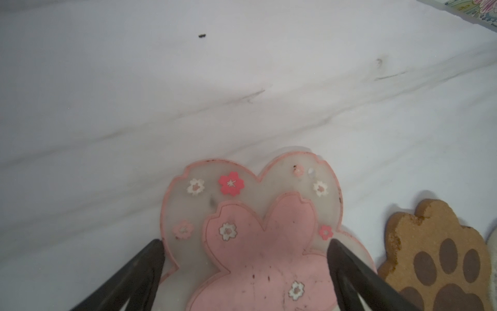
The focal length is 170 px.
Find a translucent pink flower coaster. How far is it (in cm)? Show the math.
Location: (247, 228)
Opposite edges: (161, 231), (342, 231)
Size in the image = 342 − 161 = 181 px
Physical size ≈ 11.9 cm
Depth = focal length × physical size / size in the image = 170 × 11.9 / 181 = 11.2 cm
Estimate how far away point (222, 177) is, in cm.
11.0
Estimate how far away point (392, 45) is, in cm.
16.3
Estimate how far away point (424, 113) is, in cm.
16.0
